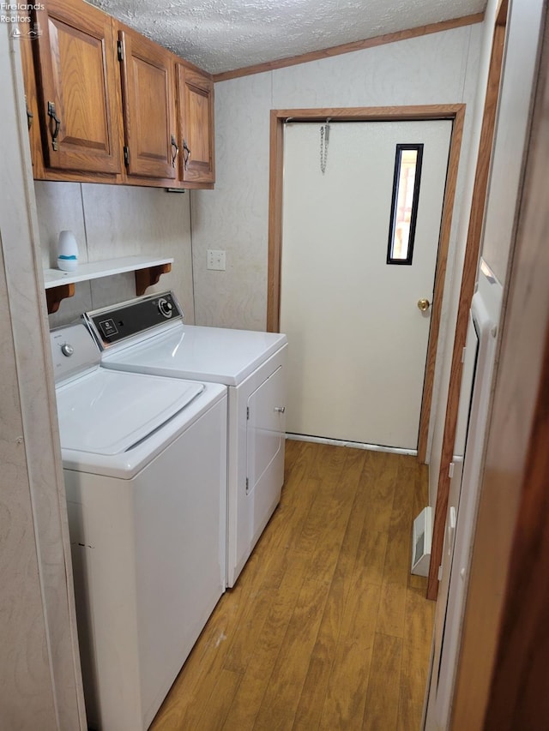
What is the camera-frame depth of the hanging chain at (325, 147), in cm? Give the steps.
Opposite edges: (327, 121), (322, 173)
Actual size parallel to the image plane ≈ 29.6 cm
Apparent size = √((327 − 322)² + (173 − 121)²) = 52 px
Focal length ≈ 520 px
Distance = focal length × actual size ÷ apparent size = 520 × 29.6 ÷ 52 = 296.0 cm
